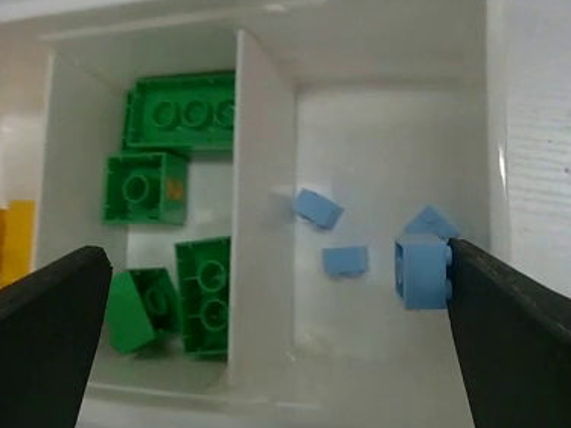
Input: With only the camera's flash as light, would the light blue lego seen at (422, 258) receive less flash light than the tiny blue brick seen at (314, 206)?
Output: No
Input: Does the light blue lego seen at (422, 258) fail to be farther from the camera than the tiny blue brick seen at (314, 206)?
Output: Yes
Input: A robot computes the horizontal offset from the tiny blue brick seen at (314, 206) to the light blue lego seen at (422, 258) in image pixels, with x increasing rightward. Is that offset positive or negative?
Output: Positive
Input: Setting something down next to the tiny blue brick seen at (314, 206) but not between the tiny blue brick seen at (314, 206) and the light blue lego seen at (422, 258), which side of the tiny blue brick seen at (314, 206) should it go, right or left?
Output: Left
